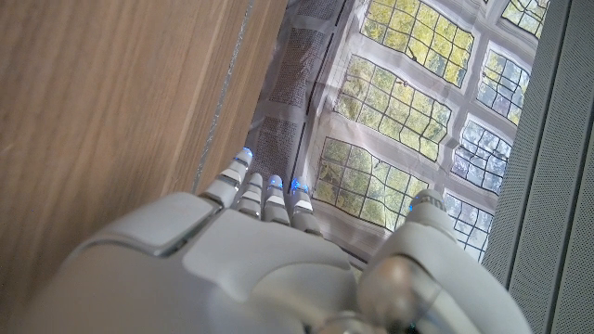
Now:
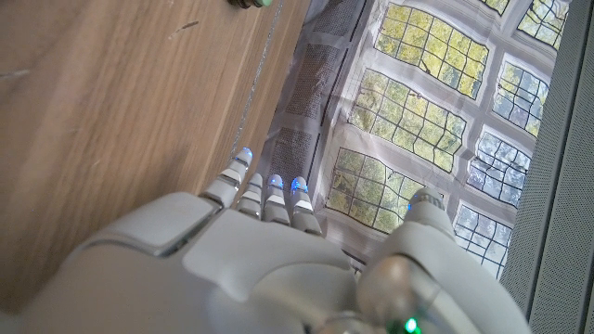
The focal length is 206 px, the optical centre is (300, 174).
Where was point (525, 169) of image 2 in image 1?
[506, 157]
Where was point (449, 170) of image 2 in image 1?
[434, 159]
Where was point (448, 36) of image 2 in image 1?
[435, 22]
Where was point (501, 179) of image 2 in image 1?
[484, 167]
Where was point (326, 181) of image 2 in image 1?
[312, 172]
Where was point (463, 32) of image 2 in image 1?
[449, 18]
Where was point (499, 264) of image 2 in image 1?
[481, 250]
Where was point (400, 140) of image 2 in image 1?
[386, 129]
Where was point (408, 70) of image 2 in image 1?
[395, 56]
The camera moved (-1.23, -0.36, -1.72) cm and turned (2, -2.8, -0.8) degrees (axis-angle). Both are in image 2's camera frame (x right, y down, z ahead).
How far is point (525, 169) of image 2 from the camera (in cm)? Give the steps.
In image 1: (506, 157)
Lens distortion: small
With the camera's turn undone = (506, 157) rotated by (-2, 2.8, 0.8) degrees = (527, 167)
Shift in x = 527 − 525 = 2 px, too small to triangulate
Depth ≈ 65.0 cm
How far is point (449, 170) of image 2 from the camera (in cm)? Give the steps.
In image 1: (434, 159)
Lens distortion: small
With the camera's turn undone = (434, 159) rotated by (-2, 2.8, 0.8) degrees = (449, 168)
Shift in y = 168 − 170 = -2 px, too small to triangulate
Depth ≈ 60.6 cm
